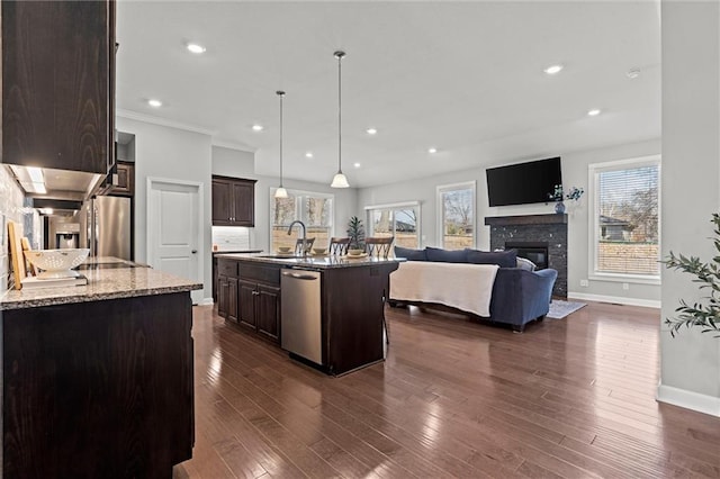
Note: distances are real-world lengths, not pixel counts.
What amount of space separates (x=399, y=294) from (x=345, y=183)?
2.15 m

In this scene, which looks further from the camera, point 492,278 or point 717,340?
point 492,278

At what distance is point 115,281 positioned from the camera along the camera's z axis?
5.65 feet

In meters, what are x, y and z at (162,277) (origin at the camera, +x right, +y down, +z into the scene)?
(-1.04, 0.20, 1.88)

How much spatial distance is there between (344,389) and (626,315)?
177 inches

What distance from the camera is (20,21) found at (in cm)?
113

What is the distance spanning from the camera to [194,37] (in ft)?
10.3

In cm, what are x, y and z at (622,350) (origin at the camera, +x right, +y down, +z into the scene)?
(255, 108, 346)

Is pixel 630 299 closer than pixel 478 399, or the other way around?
pixel 478 399

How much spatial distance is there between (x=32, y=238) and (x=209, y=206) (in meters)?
3.40

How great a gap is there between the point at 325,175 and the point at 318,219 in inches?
49.2

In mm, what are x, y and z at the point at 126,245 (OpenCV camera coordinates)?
(-3313, 88, 5051)

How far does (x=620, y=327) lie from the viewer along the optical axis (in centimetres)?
431

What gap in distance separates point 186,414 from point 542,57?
410cm

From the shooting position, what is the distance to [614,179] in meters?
6.05

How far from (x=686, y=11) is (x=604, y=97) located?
96.6 inches

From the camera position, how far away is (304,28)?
3.01 meters

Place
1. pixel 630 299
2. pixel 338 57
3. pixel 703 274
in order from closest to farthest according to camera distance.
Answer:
pixel 703 274 → pixel 338 57 → pixel 630 299

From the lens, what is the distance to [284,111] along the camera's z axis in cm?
502

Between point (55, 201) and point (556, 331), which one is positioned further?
point (556, 331)

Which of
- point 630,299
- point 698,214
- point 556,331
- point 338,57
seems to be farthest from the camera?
point 630,299

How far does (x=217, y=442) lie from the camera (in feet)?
6.31

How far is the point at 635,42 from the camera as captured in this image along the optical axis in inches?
127
